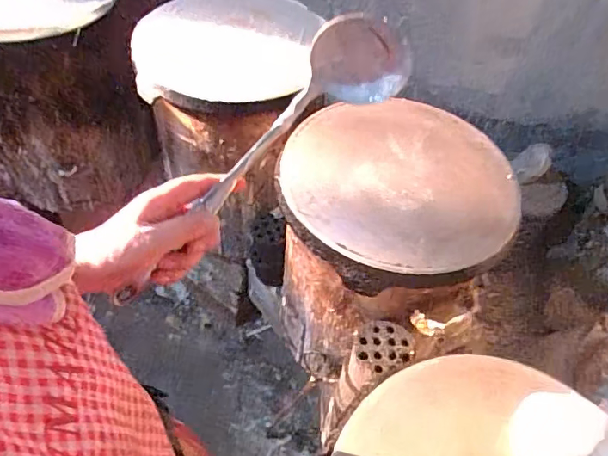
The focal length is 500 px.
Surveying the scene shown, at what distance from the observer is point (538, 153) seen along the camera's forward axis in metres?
1.428

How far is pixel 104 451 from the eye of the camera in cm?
28.1

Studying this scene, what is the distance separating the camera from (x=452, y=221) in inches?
28.91

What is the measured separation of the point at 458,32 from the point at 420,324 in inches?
40.63

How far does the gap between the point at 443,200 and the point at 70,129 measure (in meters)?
0.884

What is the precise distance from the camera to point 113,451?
288 mm

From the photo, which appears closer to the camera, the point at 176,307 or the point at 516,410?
the point at 516,410

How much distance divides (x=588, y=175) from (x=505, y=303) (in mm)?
508

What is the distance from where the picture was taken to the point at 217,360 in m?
1.521

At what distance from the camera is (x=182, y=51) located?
40.09 inches

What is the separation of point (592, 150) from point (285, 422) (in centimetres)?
125.9

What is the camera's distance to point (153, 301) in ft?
5.351

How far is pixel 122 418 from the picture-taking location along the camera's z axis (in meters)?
0.315

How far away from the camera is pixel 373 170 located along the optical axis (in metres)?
0.791

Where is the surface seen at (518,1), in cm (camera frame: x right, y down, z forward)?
(59.4, -62.6, 134.0)

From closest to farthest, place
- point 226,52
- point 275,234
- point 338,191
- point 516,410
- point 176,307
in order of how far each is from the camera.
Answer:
point 516,410
point 338,191
point 226,52
point 275,234
point 176,307

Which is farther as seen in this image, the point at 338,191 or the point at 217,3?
the point at 217,3

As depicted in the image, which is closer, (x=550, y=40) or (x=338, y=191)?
(x=338, y=191)

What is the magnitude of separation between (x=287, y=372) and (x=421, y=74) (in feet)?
3.346

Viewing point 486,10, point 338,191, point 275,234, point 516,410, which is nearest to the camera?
point 516,410

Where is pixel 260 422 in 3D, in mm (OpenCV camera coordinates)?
(-120, 540, 1397)

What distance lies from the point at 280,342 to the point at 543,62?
1150mm

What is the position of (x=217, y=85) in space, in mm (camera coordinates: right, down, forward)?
(-176, -291, 1036)
